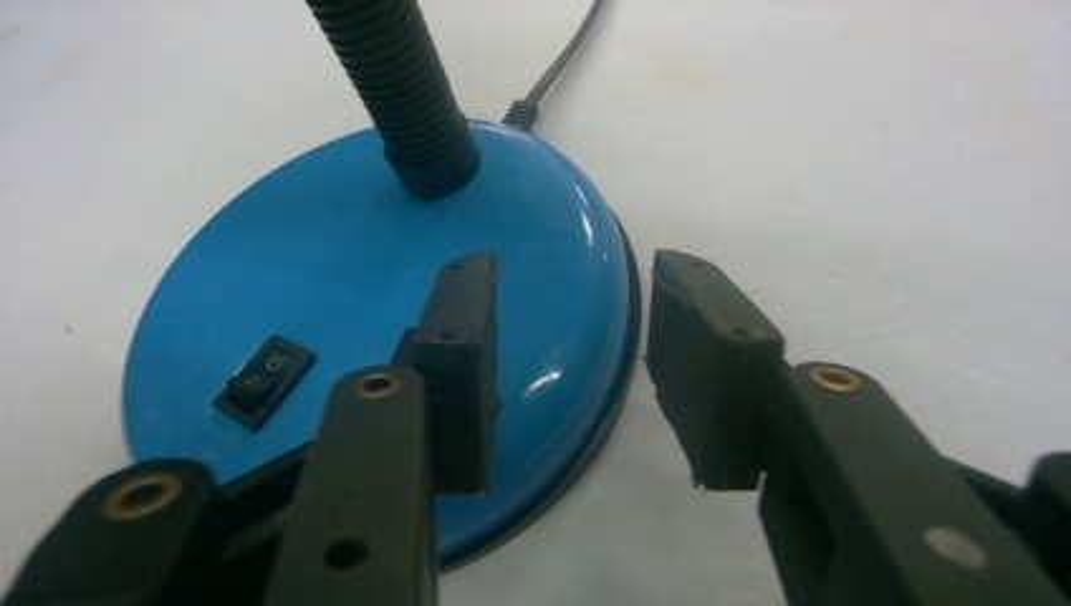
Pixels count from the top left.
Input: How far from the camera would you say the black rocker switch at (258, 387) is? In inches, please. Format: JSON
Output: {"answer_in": 4.8}
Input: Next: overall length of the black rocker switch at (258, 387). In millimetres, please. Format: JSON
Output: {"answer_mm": 19}
